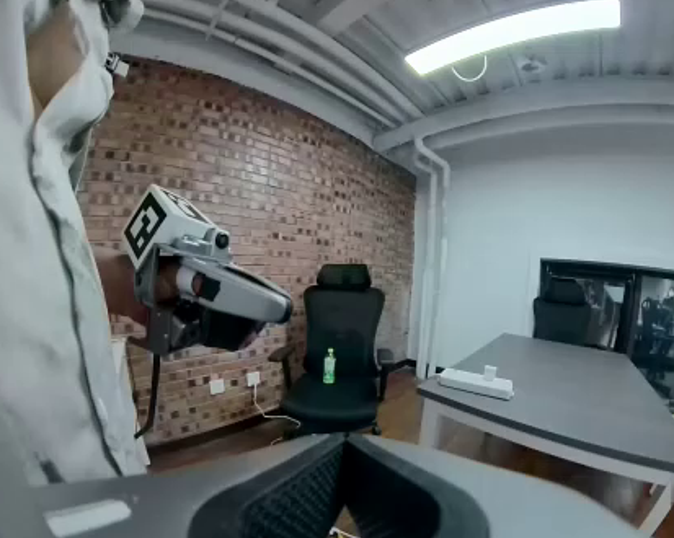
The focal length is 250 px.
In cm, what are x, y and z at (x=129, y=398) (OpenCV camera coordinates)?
(-94.1, 53.5, 81.6)

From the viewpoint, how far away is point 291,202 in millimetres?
1611

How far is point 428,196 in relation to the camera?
251.2 cm

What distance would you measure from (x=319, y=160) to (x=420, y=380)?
211.2 centimetres

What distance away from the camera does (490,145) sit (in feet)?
6.638

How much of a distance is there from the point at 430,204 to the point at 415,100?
955mm

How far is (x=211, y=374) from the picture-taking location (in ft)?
4.018

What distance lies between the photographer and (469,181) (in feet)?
7.078

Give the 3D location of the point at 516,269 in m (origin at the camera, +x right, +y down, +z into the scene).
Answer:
(1.496, -0.042, 1.800)

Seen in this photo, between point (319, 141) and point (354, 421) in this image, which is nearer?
point (354, 421)

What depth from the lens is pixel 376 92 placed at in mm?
1624

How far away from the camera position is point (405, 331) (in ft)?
8.292

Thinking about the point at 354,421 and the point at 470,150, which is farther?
the point at 470,150

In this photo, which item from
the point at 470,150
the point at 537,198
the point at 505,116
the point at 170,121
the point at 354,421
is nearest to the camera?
the point at 354,421

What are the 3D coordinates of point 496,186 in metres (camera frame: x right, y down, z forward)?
(1.405, -0.782, 1.969)

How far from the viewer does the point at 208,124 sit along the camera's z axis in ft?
4.065

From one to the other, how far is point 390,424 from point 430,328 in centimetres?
103.9

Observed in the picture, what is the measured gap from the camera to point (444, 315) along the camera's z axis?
221.2cm

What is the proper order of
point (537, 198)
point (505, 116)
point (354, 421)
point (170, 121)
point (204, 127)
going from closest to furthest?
point (354, 421), point (170, 121), point (204, 127), point (505, 116), point (537, 198)

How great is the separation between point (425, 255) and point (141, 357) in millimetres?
2475

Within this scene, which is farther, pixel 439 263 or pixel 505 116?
pixel 439 263

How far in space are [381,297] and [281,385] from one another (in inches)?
35.24

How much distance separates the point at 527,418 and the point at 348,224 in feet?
5.644
